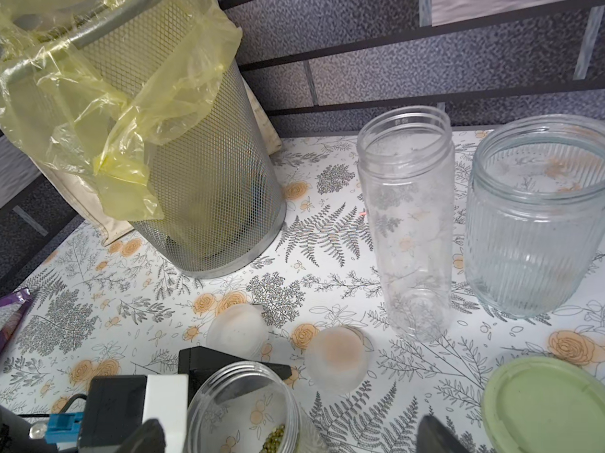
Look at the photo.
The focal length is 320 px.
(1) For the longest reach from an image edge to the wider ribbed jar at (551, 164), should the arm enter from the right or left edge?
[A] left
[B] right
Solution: [A] left
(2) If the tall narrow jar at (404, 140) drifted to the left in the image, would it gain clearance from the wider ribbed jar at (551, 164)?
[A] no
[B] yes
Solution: [B] yes
